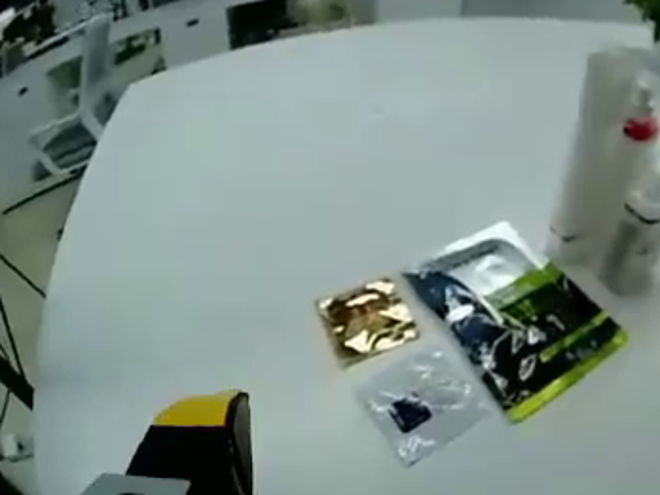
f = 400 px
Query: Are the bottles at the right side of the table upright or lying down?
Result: The bottles are standing upright.
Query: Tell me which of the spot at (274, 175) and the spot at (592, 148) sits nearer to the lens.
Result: spot at (592, 148)
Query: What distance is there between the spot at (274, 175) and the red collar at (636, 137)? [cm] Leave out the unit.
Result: 37.6
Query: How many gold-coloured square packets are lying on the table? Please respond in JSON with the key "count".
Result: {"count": 1}
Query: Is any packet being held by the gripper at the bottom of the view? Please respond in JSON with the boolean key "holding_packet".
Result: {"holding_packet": false}
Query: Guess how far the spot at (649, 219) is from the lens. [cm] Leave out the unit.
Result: 21.1
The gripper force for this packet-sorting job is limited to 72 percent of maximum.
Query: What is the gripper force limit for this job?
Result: 72 percent of maximum
